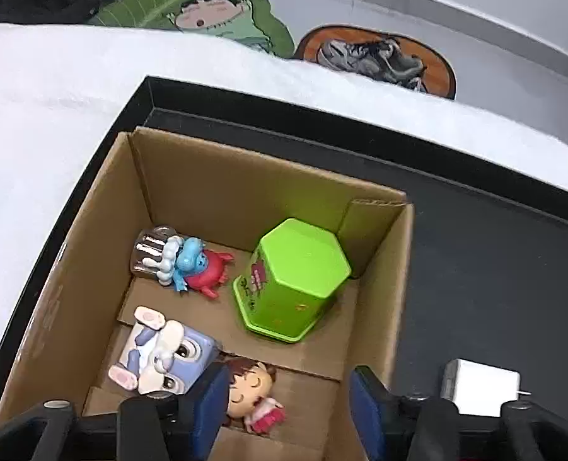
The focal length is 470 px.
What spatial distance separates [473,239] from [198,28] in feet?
3.265

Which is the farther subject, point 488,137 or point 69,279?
point 488,137

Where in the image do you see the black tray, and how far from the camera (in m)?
(495, 262), 0.333 m

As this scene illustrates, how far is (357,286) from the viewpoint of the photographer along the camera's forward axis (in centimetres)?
29.8

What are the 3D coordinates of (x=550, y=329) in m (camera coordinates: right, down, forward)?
(0.204, 0.072, 0.312)

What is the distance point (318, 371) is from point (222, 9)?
1125 millimetres

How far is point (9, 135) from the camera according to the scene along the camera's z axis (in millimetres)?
346

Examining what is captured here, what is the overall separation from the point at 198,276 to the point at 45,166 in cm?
16.6

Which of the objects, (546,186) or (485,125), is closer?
(546,186)

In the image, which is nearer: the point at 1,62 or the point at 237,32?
the point at 1,62

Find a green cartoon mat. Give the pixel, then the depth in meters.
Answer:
(205, 11), 1.144 meters

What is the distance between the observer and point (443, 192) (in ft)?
1.176

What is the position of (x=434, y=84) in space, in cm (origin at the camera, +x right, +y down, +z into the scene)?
(37.8, -37.4, 110.8)

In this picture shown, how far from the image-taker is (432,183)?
1.188ft

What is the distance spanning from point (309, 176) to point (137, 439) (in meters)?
0.178

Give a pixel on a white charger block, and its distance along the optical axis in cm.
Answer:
[482, 388], 26.7 cm

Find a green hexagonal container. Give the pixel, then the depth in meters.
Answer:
(290, 278), 0.240 meters

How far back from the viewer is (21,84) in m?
0.373

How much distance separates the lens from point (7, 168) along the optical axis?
331 mm

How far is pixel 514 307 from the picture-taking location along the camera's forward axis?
0.318 m

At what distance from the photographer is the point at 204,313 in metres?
0.284
